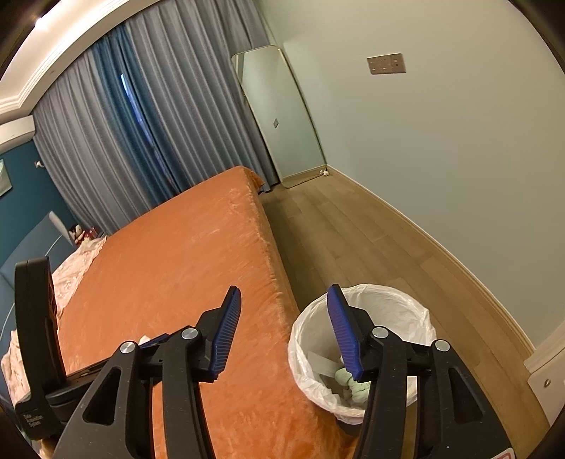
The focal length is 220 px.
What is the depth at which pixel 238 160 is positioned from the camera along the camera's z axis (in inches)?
76.74

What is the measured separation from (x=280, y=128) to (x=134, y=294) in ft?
5.98

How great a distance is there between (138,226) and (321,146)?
177.8 centimetres

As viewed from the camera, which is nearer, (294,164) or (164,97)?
(164,97)

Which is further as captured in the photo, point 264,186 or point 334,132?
point 264,186

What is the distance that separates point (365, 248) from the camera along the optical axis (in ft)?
3.90

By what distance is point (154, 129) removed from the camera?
5.161 feet

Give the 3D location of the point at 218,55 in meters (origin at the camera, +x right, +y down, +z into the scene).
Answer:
(-0.581, -1.627, 1.383)

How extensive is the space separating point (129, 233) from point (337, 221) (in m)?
1.51

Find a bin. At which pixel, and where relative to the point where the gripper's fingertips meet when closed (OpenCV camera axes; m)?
(405, 311), offset (0.231, 0.103, 0.224)

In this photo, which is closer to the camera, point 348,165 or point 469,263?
point 469,263

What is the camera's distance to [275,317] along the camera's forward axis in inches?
18.32

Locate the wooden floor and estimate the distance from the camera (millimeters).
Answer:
(353, 230), 1342 millimeters

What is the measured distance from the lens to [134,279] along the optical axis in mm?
794

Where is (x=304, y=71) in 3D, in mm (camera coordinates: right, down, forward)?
(176, -1387, 1445)

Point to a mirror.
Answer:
(278,117)

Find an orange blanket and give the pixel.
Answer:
(169, 254)

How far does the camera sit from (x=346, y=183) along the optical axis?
1785 millimetres

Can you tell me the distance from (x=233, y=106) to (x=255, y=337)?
1890 mm

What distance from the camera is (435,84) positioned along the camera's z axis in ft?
1.65

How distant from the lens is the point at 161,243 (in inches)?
37.48
